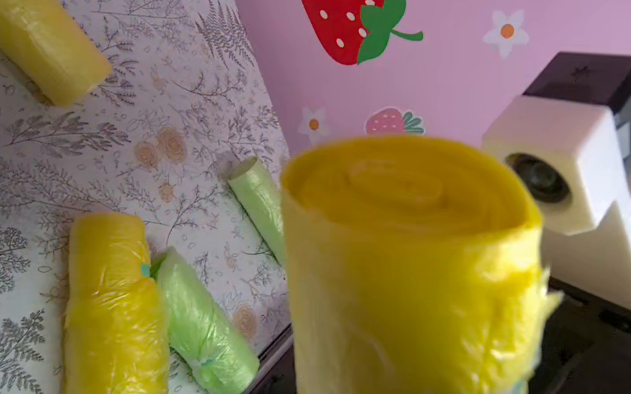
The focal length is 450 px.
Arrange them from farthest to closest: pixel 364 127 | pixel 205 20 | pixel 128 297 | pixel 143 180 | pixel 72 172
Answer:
pixel 364 127, pixel 205 20, pixel 143 180, pixel 72 172, pixel 128 297

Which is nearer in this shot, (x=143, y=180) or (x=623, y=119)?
(x=623, y=119)

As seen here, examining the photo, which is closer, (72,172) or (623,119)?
(623,119)

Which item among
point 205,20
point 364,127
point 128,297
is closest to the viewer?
point 128,297

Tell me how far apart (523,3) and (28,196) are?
0.60 meters

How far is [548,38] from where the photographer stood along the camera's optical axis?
58.7 cm

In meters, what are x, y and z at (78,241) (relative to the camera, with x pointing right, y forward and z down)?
(-0.173, 0.372, 0.030)

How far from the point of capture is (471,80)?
643 millimetres

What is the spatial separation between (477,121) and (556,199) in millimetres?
576

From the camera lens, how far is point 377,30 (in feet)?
2.26

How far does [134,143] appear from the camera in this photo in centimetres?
46.8

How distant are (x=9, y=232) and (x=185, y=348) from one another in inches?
6.08

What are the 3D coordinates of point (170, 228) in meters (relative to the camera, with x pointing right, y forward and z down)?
(-0.138, 0.475, 0.028)

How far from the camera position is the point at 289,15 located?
743 millimetres

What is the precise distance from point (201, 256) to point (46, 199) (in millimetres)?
156

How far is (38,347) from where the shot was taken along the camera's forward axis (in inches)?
13.65

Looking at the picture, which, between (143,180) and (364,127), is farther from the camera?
(364,127)

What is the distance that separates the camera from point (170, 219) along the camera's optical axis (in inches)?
18.76

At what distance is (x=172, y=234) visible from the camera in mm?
472

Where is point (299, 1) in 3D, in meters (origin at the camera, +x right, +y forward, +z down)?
(-0.022, 0.732, -0.296)

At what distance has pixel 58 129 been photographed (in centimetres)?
40.8

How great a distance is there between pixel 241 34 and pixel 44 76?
35.7 centimetres

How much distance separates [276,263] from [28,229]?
29.1 cm
